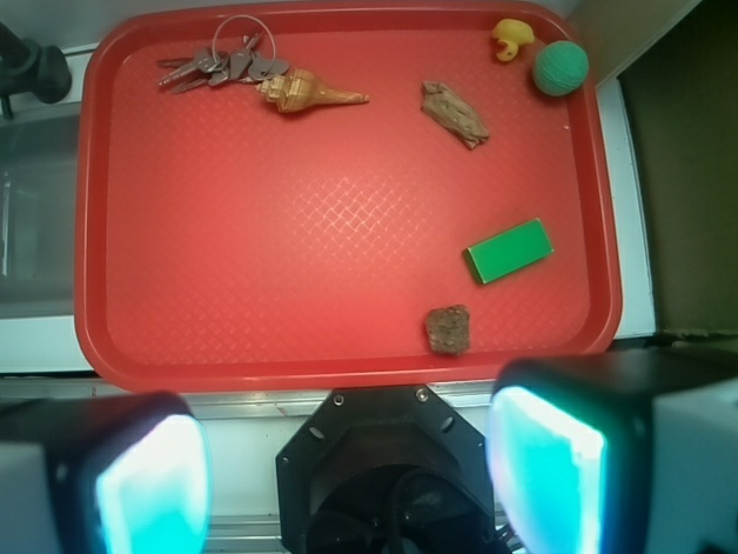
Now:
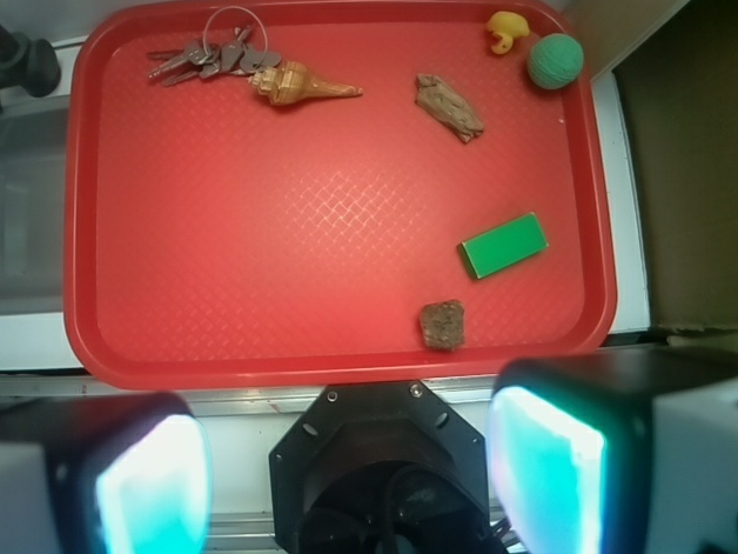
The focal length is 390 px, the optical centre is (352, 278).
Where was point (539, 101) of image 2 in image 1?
[544, 108]
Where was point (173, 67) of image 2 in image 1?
[182, 75]
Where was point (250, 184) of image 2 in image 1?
[258, 189]
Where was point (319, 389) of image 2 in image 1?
[325, 393]
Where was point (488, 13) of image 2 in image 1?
[493, 21]
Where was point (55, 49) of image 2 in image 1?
[66, 56]
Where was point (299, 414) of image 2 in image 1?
[305, 418]
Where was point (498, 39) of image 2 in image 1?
[504, 46]
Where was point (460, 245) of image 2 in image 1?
[465, 250]
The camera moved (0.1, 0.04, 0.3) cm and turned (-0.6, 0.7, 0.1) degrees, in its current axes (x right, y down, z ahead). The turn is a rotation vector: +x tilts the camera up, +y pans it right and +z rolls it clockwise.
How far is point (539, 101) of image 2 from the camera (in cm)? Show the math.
In image 1: (544, 108)
Lens distortion: small
With the camera's turn undone = (544, 108) rotated by (0.6, -0.7, -0.1) degrees = (539, 104)
Parallax in y = 104 - 101 = 3 px, too small to triangulate
Estimated depth: about 30.2 cm
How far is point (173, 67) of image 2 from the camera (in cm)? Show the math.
In image 1: (182, 75)
Lens distortion: too large to triangulate
Estimated depth: about 29.1 cm
